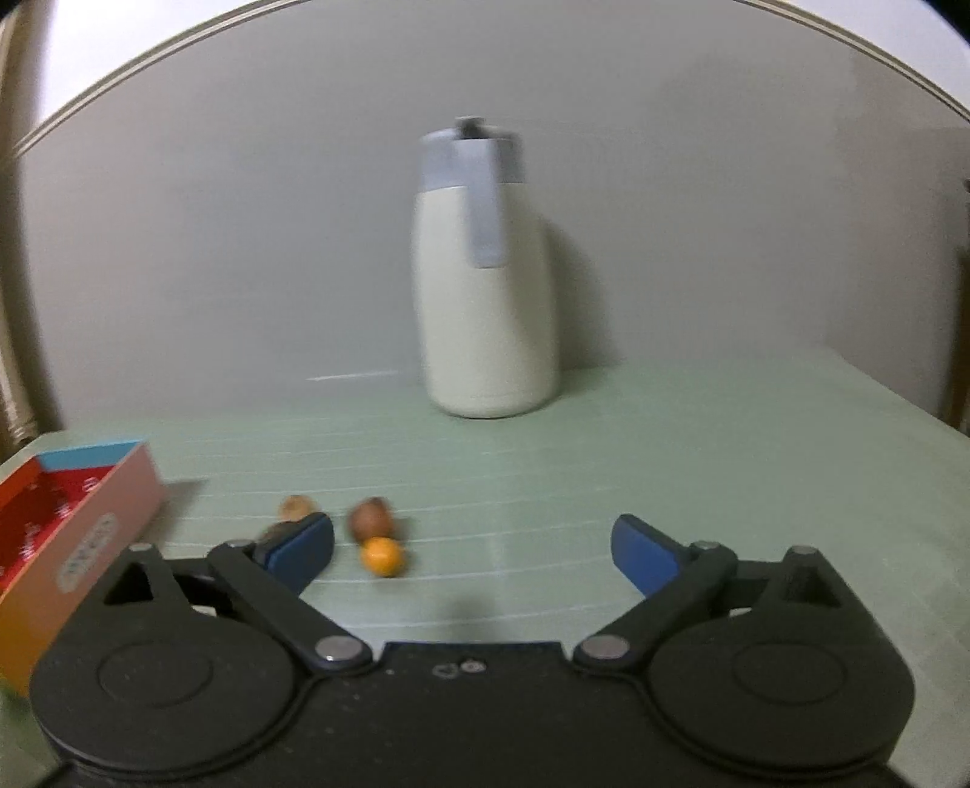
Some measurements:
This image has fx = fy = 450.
Answer with the object that is smaller in real life, the jug near column 485, row 291 or the small orange fruit near column 382, row 556. small orange fruit
To be placed on the brown fruit near column 371, row 519, does the jug near column 485, row 291 have to go down or up in the frame? down
If the small orange fruit near column 382, row 556 were slid to the jug near column 485, row 291, which way would it move in the image, down or up? up
For the jug near column 485, row 291 to reach the small orange fruit near column 382, row 556, which depth direction relative to the camera is needed: farther or closer? closer
To be at the brown fruit near column 371, row 519, must the jug near column 485, row 291 go farther from the camera or closer to it? closer
